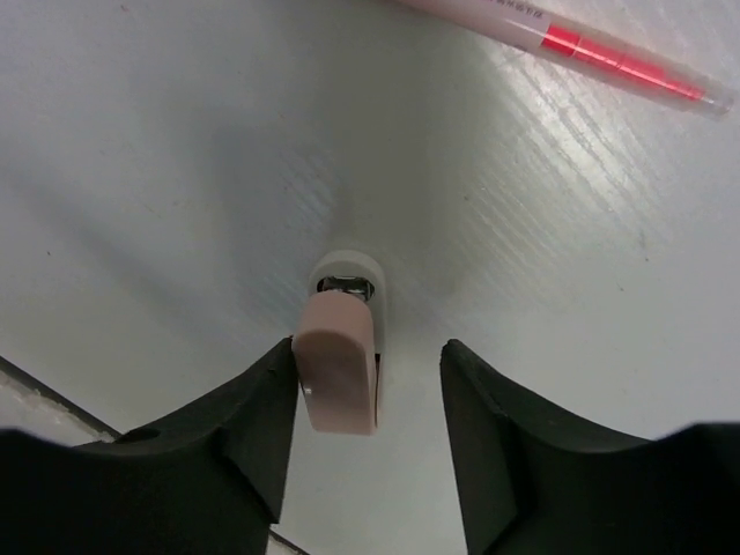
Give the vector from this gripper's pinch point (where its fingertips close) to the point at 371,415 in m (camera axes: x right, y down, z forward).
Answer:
(0.001, 0.022, 0.001)

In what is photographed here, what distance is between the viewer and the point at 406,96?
13.0 centimetres

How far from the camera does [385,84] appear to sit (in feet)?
0.423

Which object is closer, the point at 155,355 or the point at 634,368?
the point at 634,368

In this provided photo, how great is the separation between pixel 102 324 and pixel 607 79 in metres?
0.200

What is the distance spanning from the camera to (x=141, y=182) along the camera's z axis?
0.498 ft

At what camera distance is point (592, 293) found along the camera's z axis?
6.12 inches

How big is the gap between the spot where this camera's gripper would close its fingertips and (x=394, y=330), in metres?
0.025

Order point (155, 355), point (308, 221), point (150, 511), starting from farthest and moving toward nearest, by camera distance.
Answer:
point (155, 355) > point (308, 221) > point (150, 511)

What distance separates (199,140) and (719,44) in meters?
0.147

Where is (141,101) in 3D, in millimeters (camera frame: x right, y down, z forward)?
(-73, -56, 138)

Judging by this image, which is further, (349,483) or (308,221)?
(349,483)

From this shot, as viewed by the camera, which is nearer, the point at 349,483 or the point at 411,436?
the point at 411,436

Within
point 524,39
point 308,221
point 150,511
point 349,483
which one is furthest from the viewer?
point 349,483

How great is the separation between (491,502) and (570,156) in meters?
0.099

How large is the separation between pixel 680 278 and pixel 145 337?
20.1 centimetres

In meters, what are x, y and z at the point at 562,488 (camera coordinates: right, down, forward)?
(0.023, 0.025, 0.056)

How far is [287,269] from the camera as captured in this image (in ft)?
0.536

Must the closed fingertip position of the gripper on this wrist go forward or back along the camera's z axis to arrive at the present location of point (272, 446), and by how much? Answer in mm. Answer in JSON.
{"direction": "back", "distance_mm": 44}

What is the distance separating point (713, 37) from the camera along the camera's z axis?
0.378 ft

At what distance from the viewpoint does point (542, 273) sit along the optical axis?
0.154m

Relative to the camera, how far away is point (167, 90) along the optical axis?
0.136m

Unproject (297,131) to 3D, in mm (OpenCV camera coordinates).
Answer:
(-25, -46, 138)

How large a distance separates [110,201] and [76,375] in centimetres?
9.4

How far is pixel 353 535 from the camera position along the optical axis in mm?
243

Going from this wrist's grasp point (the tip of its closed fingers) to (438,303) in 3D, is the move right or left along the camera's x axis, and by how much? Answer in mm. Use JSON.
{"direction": "right", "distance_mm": 24}

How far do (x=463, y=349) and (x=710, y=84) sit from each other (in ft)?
0.321
